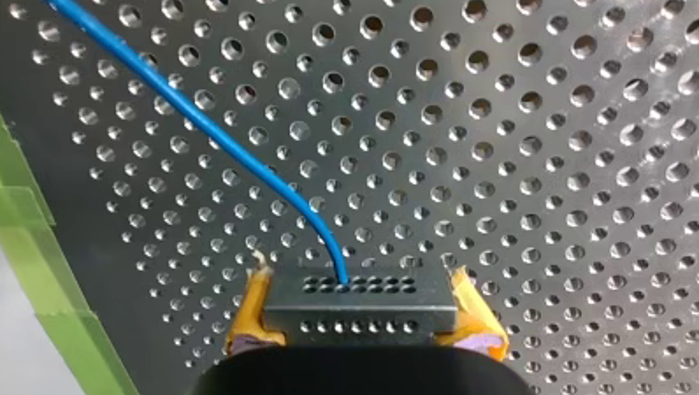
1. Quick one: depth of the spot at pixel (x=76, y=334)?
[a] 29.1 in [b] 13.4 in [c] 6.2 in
b
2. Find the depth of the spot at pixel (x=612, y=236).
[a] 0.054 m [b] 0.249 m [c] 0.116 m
b
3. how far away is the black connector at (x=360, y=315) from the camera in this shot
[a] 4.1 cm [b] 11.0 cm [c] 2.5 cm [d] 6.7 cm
b
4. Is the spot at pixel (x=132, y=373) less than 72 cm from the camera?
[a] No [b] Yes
b
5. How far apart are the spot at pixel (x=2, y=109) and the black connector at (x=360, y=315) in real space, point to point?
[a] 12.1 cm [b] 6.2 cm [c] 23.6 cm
c
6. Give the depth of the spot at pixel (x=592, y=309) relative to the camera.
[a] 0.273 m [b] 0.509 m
a
